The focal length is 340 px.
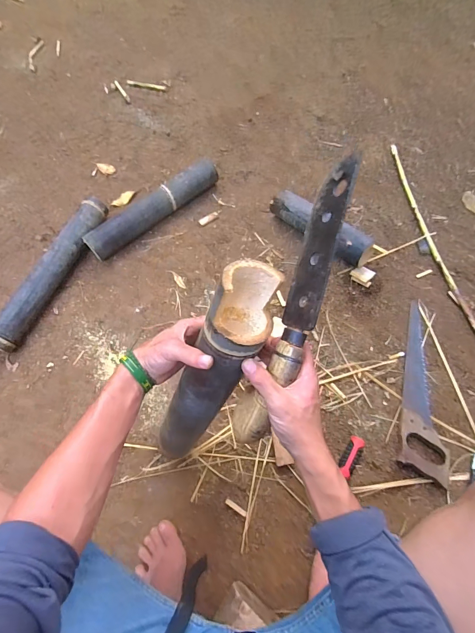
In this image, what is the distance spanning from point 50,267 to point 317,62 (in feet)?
4.514

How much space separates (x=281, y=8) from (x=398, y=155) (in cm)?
115.8

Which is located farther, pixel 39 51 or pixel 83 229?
pixel 39 51

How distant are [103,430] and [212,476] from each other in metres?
0.413

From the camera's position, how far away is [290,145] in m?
1.194

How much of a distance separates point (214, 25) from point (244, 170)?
1.022 m

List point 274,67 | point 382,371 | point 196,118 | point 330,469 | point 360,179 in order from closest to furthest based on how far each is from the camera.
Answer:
point 330,469 → point 382,371 → point 360,179 → point 196,118 → point 274,67

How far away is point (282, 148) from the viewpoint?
3.915 ft

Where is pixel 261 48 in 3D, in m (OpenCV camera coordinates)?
(0.108, -1.203, 1.508)

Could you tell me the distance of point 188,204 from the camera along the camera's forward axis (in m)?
1.068

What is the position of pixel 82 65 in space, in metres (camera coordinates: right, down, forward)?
(-0.683, -1.109, 1.481)

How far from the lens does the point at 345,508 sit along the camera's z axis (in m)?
0.354

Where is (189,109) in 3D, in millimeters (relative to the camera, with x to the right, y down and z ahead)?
(-188, -814, 1317)

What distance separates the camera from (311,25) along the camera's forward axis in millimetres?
1562

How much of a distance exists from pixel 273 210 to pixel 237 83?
77.3 centimetres

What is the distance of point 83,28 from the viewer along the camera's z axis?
1606 mm

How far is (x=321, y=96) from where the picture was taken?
1.313 m

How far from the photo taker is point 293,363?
0.393 metres

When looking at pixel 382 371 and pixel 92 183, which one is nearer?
pixel 382 371

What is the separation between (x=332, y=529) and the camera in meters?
0.358

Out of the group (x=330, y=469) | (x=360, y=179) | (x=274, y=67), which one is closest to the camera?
(x=330, y=469)

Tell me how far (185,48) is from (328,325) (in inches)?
59.11

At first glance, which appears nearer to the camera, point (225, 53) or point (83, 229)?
point (83, 229)
